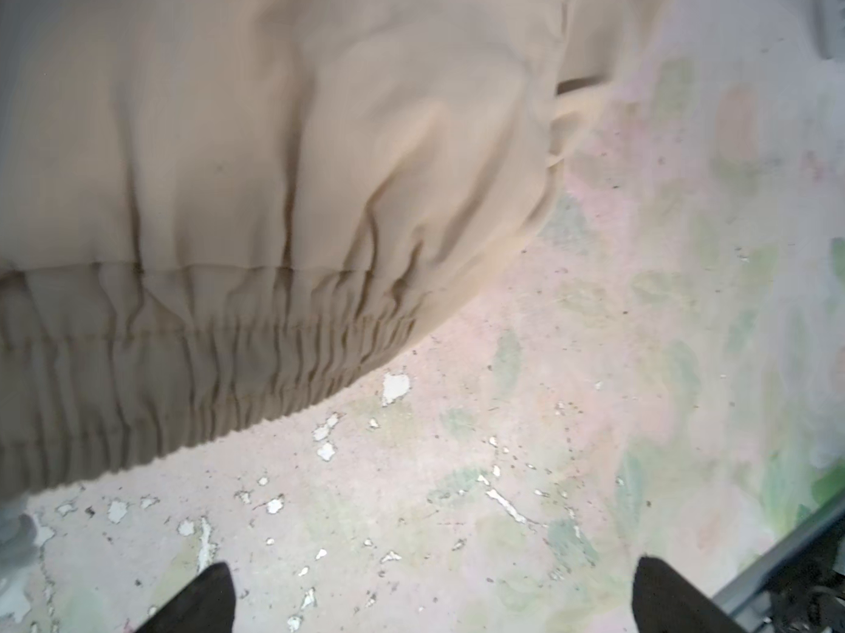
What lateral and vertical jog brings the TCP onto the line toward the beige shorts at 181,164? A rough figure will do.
Centering the claw on the beige shorts at 181,164 means moving it 9 cm to the left and 7 cm up.
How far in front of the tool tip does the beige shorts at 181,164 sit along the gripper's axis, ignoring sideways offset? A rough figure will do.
Along the tool axis, the beige shorts at 181,164 sit beyond the tool tip by 10 cm.
